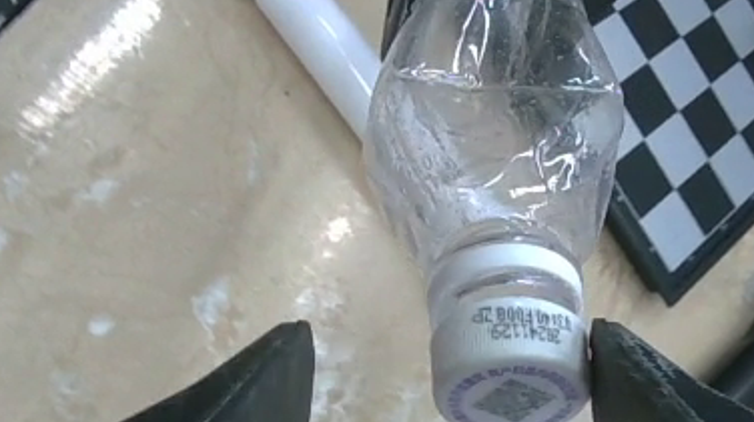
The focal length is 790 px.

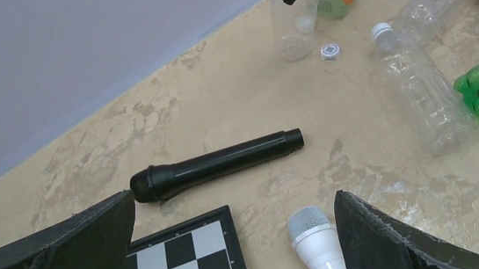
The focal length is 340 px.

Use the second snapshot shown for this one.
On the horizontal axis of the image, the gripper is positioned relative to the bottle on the left.
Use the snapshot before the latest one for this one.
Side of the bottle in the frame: right.
